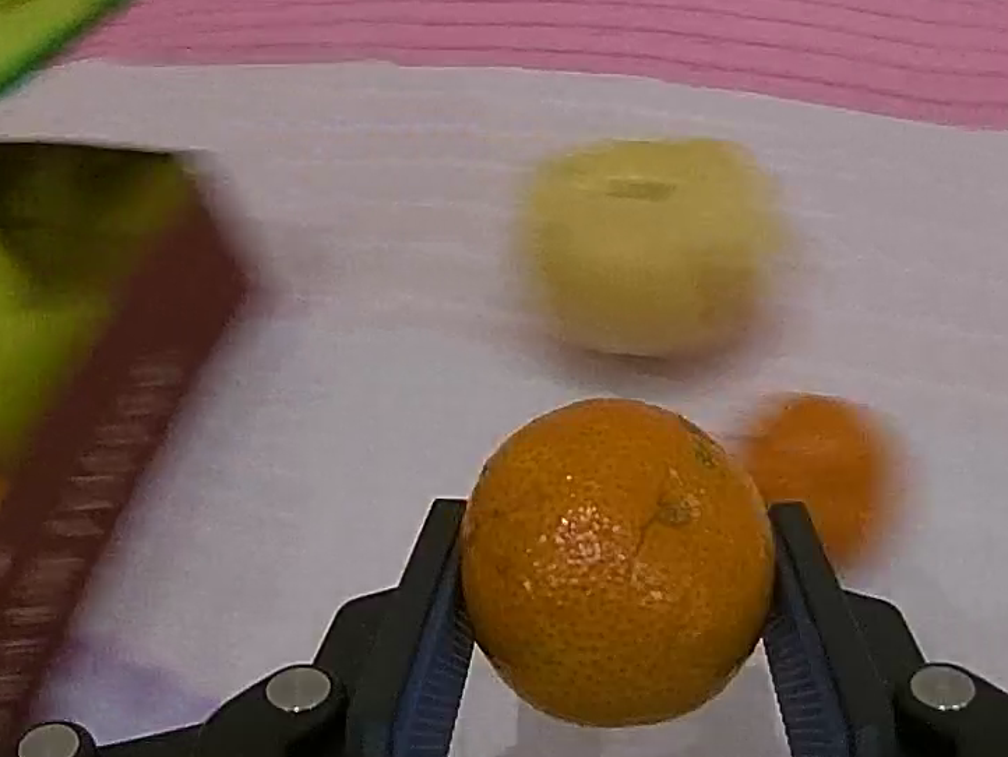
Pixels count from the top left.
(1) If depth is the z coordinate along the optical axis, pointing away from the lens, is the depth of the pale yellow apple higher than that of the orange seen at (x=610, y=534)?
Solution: Yes
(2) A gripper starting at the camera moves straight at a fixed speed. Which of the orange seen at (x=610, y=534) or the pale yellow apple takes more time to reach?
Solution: The pale yellow apple
